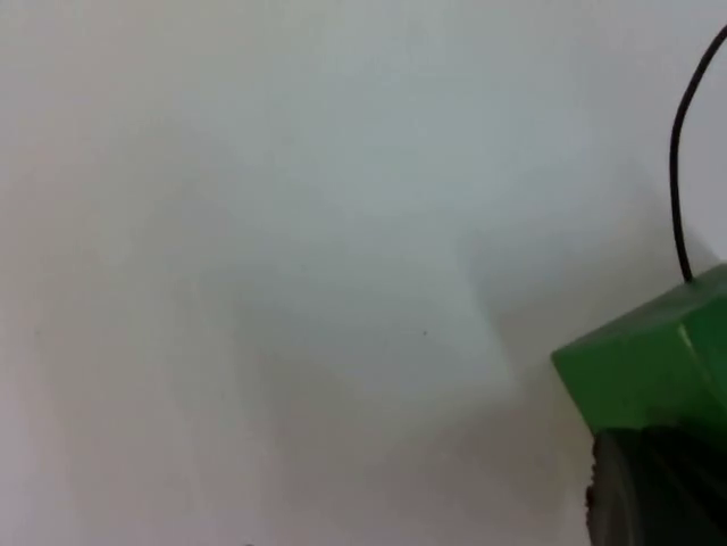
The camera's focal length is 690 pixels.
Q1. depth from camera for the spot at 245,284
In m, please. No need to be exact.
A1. around 0.15 m

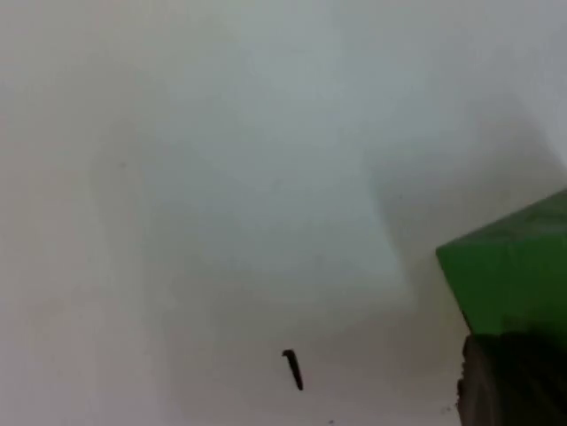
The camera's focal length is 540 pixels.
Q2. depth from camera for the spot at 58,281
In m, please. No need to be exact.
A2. around 0.13 m

